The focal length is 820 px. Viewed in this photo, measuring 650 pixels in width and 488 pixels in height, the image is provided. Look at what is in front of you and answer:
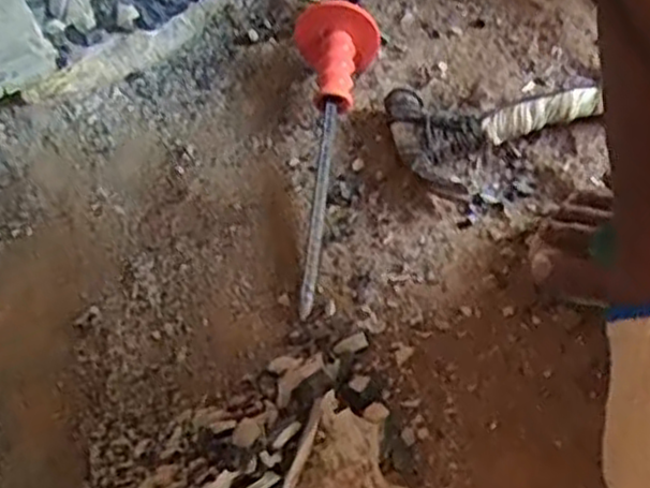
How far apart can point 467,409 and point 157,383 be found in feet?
0.75

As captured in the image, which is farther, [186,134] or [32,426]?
[186,134]

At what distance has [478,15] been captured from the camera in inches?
29.49

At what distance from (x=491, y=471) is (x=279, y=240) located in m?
0.25

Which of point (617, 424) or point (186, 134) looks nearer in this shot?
point (617, 424)

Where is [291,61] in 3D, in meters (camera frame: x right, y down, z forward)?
(-0.030, -0.164, 0.734)

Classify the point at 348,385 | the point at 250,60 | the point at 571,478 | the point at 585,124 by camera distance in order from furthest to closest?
the point at 250,60
the point at 585,124
the point at 348,385
the point at 571,478

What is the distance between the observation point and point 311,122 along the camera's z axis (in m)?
0.71

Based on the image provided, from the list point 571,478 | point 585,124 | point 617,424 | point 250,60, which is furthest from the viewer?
point 250,60

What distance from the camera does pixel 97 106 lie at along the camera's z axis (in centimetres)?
69.6

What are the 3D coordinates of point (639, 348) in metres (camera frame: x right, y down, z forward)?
(0.157, 0.052, 0.400)

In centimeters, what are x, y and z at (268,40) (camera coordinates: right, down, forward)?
(-5.0, -18.3, 73.6)

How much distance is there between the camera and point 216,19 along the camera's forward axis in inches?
28.47

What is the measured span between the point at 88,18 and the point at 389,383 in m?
0.70

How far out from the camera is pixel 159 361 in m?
0.62

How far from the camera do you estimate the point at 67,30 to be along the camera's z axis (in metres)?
1.05

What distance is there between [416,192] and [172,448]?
11.10 inches

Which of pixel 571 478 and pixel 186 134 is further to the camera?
pixel 186 134

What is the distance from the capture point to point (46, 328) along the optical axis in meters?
0.66

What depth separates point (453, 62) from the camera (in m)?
0.73

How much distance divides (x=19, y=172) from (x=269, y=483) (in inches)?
13.68

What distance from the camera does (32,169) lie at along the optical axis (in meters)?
0.70

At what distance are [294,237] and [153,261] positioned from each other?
113 millimetres
